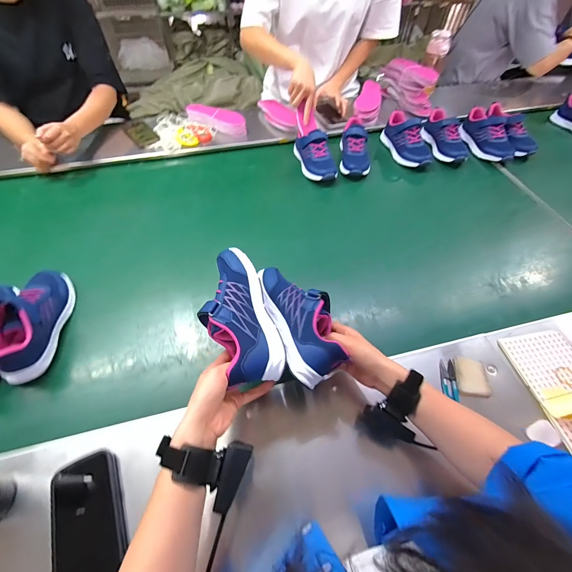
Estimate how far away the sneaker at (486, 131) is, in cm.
91.1
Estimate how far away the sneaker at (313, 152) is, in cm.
84.3
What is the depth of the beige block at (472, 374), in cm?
48.6
